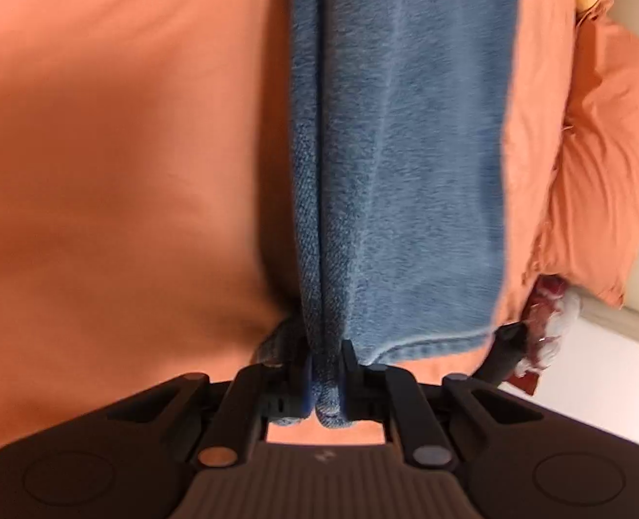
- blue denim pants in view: true
